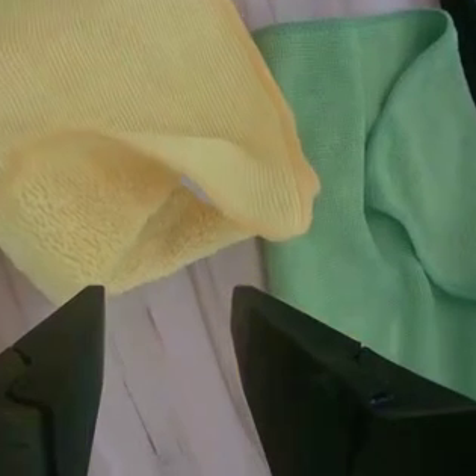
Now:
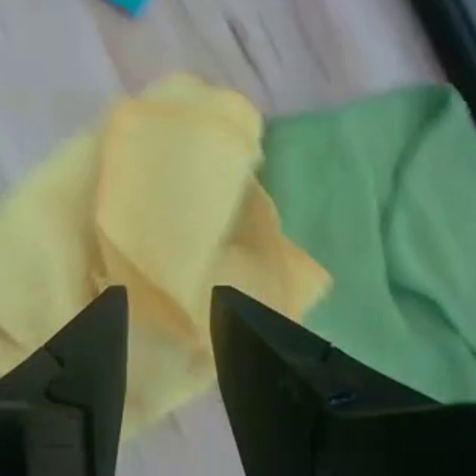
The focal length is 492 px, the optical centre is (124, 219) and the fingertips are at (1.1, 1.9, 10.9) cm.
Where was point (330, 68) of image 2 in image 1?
out of view
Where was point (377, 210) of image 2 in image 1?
[364, 132]
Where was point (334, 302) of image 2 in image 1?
[314, 217]
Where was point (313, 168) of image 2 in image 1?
[309, 80]
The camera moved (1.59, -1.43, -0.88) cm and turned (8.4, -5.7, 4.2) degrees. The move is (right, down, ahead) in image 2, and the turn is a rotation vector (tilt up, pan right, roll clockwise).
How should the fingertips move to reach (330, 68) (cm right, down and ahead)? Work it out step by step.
Match in image 1: out of view, so can't triangulate
Depth ≈ 29.0 cm
Right of the camera = (x - centre x) · depth / focal length = (330 - 124) · 29.0 / 492 = 12.1 cm
Down from the camera = (y - centre y) · depth / focal length = (68 - 219) · 29.0 / 492 = -8.9 cm
Offset = (right, down, depth) - fingertips = (12.1, -8.9, 29.0) - (1.1, 1.9, 10.9) = (11.0, -10.8, 18.1) cm
Would the fingertips close on that exact spot? no
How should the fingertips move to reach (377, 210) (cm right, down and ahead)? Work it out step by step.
Match in image 1: (364, 132)
Lens distortion: small
With the camera's turn undone = (364, 132) rotated by (-8.4, 5.7, -4.2) degrees = (418, 183)
Shift in x = 418 - 377 = 41 px
Pixels from centre = 418 - 124 = 294 px
Depth = (focal length · move right - pixels from centre · move ahead) / shift = (492 · 1.59 - 294 · (-0.88)) / 41 = (782.28 - (-258.72)) / 41 = 1041 / 41 = 25.4 cm
Right of the camera = (x - centre x) · depth / focal length = (377 - 124) · 25.4 / 492 = 13.1 cm
Down from the camera = (y - centre y) · depth / focal length = (210 - 219) · 25.4 / 492 = -0.5 cm
Offset = (right, down, depth) - fingertips = (13.1, -0.5, 25.4) - (1.1, 1.9, 10.9) = (12.0, -2.4, 14.5) cm
Would the fingertips close on that exact spot? no
